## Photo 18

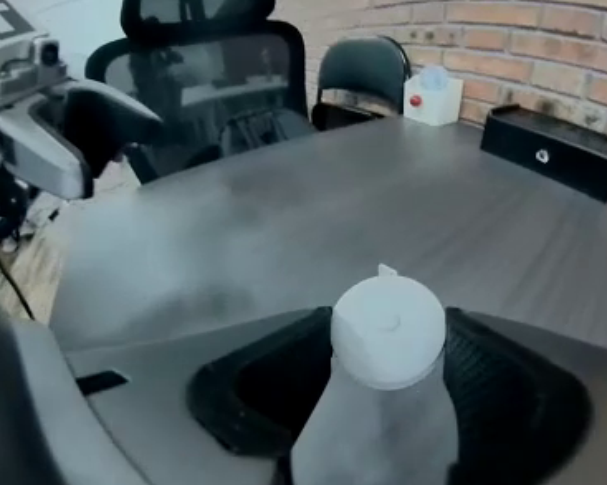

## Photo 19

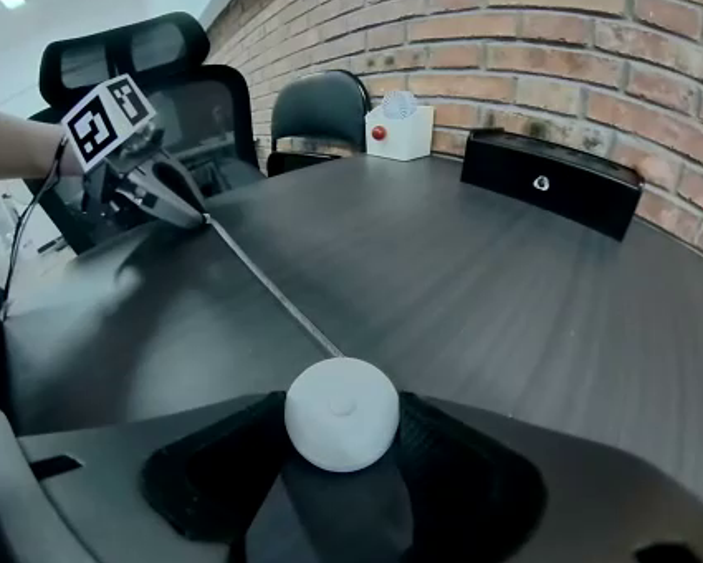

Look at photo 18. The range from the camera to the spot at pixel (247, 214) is 13 in.
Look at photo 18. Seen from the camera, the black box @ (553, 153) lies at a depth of 9 in.
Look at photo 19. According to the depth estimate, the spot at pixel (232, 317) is 7 in from the camera.
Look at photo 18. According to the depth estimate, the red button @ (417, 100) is 18 in from the camera.
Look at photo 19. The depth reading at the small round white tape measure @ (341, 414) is 4 in.
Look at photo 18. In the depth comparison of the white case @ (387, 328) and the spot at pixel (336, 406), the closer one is the white case @ (387, 328).
